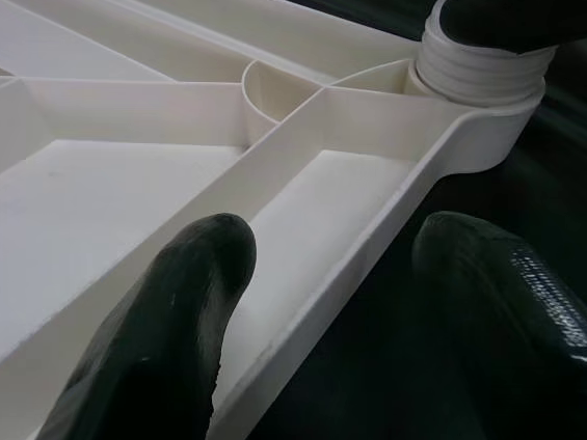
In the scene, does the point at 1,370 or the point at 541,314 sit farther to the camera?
the point at 1,370

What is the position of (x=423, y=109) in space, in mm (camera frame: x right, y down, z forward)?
(54, -46, 171)

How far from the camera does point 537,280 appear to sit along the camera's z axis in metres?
0.065

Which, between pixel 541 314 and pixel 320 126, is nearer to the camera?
pixel 541 314

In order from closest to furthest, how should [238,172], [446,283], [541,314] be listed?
[541,314], [446,283], [238,172]

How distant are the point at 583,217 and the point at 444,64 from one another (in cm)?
8.6

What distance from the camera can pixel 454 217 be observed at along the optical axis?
0.295 feet

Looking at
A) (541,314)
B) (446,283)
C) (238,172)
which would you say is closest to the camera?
(541,314)

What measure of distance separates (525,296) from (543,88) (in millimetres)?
141

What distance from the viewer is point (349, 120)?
0.181 m

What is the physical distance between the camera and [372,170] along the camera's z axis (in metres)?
0.179

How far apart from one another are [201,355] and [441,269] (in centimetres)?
5.2

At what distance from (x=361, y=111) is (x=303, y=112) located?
0.025 metres

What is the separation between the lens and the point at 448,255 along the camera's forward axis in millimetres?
85

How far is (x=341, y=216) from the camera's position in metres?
0.165

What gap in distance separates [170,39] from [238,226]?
0.567 ft

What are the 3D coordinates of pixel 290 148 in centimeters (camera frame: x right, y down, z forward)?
(-0.1, -3.0, 17.6)

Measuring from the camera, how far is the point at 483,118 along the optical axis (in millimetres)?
165

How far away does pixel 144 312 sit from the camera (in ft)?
0.204

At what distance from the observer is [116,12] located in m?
0.237

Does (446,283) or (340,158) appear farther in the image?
(340,158)

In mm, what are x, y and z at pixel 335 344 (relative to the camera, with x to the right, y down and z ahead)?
(12, 36, 122)

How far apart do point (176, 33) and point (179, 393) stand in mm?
207
